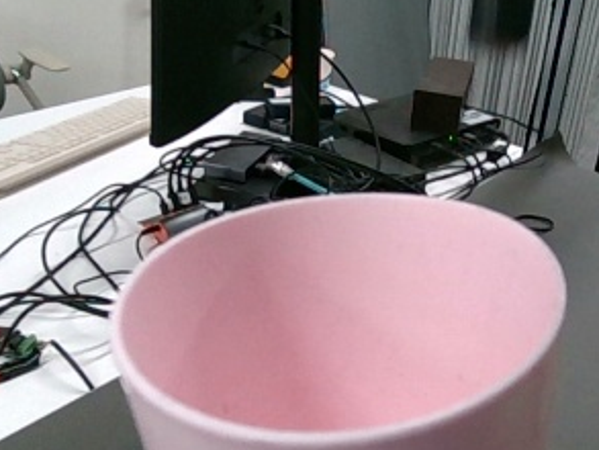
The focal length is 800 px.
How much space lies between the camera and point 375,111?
54.43 inches

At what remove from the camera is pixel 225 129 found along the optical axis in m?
1.41

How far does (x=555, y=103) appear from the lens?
1323mm

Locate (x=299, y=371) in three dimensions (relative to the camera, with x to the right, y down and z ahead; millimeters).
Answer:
(0, 28, 152)

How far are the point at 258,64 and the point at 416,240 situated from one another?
1034mm

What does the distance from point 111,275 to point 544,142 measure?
76.8 centimetres

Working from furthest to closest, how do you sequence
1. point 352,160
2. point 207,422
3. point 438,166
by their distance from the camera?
point 438,166 → point 352,160 → point 207,422

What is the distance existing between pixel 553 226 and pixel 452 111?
27.7 centimetres

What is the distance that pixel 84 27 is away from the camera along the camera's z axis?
8.661 ft

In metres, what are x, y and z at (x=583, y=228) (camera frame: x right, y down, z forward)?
(0.416, 0.003, 1.123)

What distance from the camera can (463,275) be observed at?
135 millimetres

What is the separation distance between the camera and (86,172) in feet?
4.03

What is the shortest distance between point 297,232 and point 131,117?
130.8cm

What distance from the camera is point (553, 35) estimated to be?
126.7cm

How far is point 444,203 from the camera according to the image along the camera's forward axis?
0.14 metres

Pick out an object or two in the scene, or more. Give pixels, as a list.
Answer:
- pink cup (344, 418)

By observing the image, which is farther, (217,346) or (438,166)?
(438,166)

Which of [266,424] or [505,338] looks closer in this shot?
[505,338]
